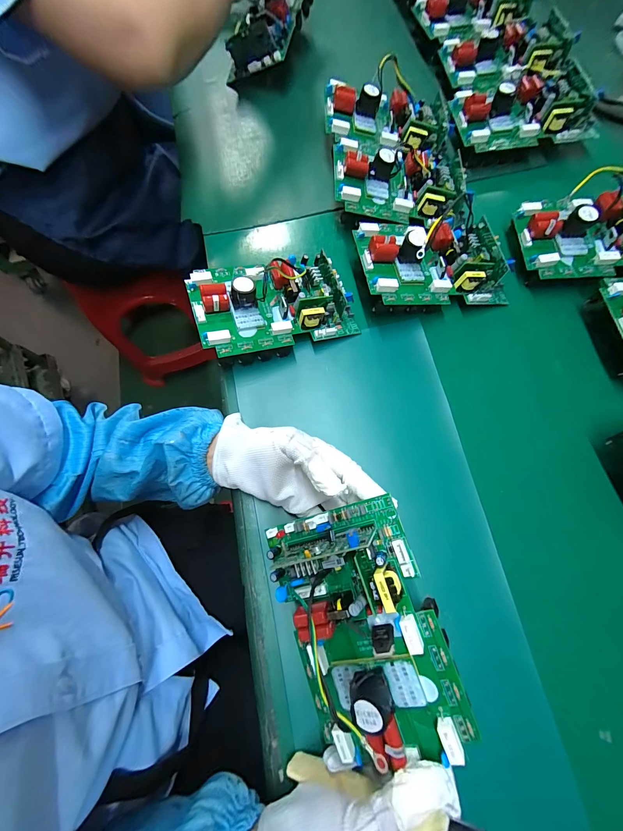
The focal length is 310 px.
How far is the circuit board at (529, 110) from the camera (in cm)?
42.2
